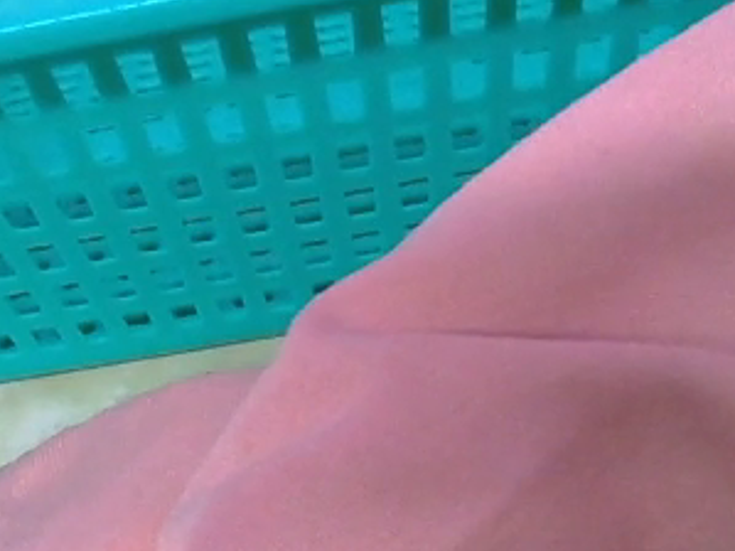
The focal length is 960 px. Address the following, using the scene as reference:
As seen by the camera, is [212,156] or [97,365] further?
[97,365]

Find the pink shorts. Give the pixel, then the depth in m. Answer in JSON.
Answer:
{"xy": [571, 547], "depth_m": 0.090}

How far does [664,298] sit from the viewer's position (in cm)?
9.6

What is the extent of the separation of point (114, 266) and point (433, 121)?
0.234 feet

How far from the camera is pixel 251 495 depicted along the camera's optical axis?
91 mm

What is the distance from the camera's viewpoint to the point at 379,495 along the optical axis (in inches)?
3.56

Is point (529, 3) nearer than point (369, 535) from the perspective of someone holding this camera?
No

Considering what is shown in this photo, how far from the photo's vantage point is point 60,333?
8.32 inches

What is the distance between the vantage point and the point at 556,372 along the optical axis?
0.093m

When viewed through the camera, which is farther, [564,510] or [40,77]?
[40,77]

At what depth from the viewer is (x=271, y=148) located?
0.558 ft

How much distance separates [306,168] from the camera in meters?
0.180

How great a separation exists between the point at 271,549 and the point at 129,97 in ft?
0.297

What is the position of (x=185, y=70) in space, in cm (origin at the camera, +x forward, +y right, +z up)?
(15.1, -2.8, 3.1)

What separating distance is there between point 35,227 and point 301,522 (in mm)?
112

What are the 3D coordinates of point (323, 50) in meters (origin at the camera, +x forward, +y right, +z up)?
(0.159, -0.007, 0.036)

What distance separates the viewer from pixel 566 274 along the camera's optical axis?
0.097m
